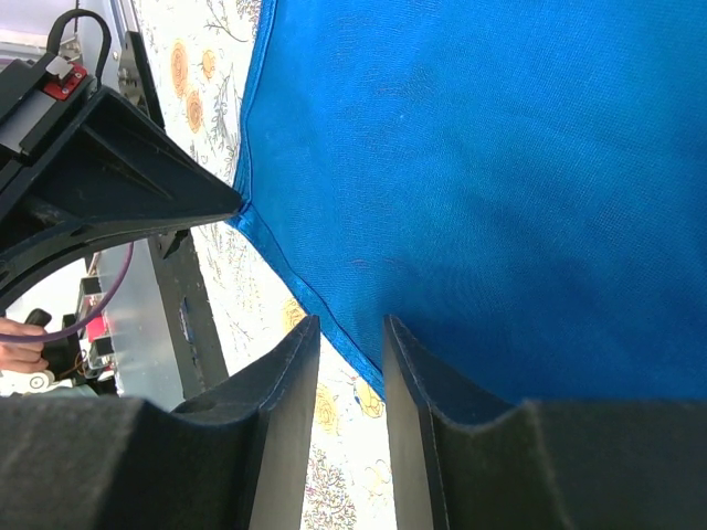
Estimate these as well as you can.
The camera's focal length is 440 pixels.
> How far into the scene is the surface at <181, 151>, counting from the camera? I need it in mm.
Somewhere near 215 mm.
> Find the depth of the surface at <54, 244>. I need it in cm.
I'd say 17.0 cm.
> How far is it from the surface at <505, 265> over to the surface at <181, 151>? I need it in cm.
Best guess: 16.8 cm.
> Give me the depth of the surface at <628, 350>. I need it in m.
About 0.100 m.
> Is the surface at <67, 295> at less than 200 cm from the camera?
Yes.
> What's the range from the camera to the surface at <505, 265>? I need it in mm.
The depth is 124 mm.
